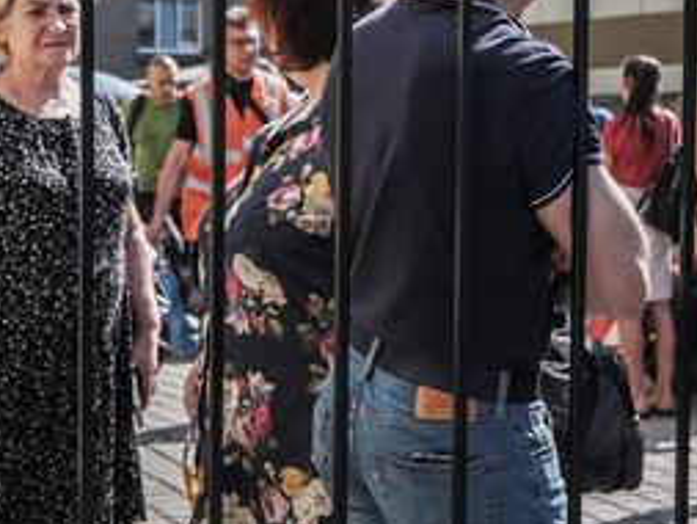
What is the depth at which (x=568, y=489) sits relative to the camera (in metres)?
3.41

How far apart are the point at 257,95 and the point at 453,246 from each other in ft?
25.4

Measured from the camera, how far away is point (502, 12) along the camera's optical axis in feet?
12.0

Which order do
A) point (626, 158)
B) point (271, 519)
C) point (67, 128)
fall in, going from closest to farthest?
point (271, 519) < point (67, 128) < point (626, 158)

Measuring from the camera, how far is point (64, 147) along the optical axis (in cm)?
571

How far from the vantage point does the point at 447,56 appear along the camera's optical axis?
3.57 m

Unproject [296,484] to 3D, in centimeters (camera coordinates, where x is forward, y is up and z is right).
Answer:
(432, -44, -10)

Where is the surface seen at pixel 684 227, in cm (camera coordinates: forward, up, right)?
(335, 5, 52)

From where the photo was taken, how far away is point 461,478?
3.39 meters

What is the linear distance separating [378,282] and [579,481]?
0.48 metres

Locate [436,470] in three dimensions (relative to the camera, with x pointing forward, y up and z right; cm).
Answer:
(357, -34, 15)

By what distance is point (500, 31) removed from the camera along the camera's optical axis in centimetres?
353

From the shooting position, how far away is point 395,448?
142 inches

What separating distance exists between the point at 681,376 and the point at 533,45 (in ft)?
1.91

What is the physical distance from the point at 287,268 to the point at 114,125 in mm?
1707

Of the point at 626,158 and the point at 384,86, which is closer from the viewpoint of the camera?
the point at 384,86

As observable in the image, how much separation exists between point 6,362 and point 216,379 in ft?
8.46

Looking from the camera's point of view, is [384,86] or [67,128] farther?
[67,128]

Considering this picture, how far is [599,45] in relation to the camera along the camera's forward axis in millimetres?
22380

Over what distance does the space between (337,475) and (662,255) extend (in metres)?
8.81

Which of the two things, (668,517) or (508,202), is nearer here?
(508,202)

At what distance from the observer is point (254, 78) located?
1146 centimetres

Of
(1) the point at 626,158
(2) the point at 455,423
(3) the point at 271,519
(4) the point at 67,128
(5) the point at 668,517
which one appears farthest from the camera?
(1) the point at 626,158
